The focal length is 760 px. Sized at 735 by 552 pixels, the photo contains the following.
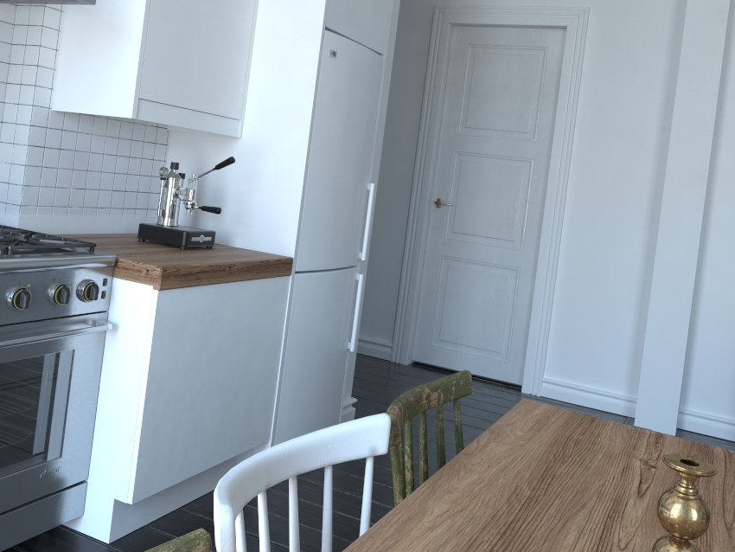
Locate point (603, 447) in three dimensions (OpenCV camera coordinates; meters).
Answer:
(0.51, 0.37, 1.69)

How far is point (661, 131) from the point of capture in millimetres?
4520

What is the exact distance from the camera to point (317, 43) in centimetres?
295

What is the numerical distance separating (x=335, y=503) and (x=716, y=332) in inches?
105

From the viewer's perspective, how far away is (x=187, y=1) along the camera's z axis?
8.79ft

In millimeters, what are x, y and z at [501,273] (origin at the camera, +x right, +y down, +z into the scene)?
(890, -18, 5067)

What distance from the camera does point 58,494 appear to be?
2.41m

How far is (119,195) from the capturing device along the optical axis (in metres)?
3.09

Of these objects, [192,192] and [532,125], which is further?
[532,125]

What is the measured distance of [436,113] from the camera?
201 inches

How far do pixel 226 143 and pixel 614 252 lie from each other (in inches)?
104

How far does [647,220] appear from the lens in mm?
4596

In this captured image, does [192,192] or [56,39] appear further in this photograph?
[192,192]

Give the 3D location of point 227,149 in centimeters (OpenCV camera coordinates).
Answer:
(-59, -53, 317)

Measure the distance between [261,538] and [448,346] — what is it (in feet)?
13.7

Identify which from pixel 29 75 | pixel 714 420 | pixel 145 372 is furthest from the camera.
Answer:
pixel 714 420

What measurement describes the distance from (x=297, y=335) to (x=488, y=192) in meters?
2.32

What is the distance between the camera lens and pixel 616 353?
4733 mm

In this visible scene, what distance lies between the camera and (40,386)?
2.26 m

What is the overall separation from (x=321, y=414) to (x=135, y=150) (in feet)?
4.57

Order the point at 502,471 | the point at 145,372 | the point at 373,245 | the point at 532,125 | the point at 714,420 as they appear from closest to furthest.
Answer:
1. the point at 502,471
2. the point at 145,372
3. the point at 714,420
4. the point at 532,125
5. the point at 373,245

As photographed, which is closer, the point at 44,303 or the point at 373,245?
the point at 44,303

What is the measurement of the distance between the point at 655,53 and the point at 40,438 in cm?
393
